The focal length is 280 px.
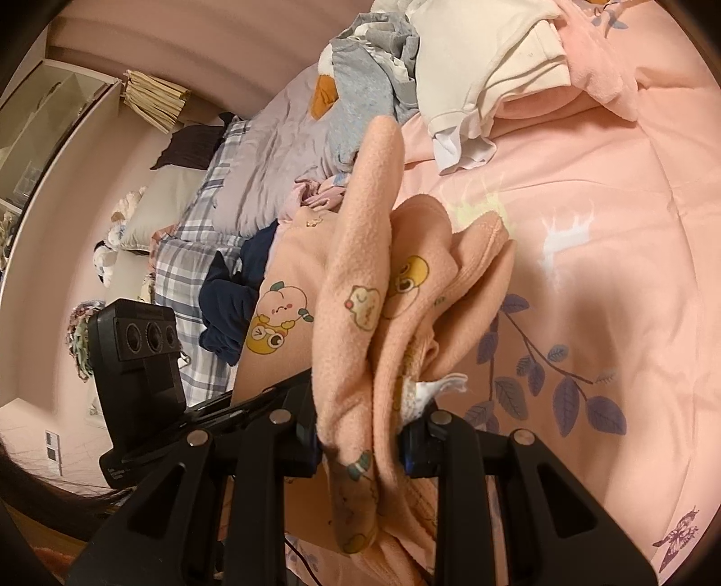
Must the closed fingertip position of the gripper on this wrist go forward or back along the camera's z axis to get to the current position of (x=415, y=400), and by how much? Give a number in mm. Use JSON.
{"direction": "back", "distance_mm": 46}

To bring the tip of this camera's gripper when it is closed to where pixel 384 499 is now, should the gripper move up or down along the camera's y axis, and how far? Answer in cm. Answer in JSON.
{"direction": "down", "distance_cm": 3.5}

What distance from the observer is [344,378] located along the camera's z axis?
76 mm

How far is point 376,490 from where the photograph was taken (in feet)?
0.25

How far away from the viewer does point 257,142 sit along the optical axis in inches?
29.30

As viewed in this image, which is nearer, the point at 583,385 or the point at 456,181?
the point at 583,385

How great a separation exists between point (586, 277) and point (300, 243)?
226mm

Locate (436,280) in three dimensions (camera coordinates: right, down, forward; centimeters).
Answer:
(2.4, -0.5, 8.7)

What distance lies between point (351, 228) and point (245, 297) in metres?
0.48

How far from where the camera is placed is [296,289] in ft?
0.55

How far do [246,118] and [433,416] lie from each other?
63.27 inches

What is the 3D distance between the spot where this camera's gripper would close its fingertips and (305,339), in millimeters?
45

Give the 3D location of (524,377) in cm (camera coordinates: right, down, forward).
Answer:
(13.4, 6.9, 19.5)

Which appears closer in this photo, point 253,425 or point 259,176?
point 253,425

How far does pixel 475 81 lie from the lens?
7.57 inches

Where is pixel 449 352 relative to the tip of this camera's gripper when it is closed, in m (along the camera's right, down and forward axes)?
(0.030, -0.016, -0.035)

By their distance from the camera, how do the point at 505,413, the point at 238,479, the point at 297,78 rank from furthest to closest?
1. the point at 297,78
2. the point at 505,413
3. the point at 238,479

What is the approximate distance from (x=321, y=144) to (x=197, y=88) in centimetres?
116.6

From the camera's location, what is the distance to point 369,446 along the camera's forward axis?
0.253 ft

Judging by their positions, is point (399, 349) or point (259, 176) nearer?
point (399, 349)

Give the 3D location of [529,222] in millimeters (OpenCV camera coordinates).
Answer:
(160, -70, 226)

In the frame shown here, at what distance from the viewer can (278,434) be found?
0.238 ft

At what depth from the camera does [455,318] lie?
9.6 centimetres

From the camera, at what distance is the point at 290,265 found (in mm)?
174

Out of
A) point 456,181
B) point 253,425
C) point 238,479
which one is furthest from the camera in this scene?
point 456,181

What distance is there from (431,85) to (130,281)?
1.19m
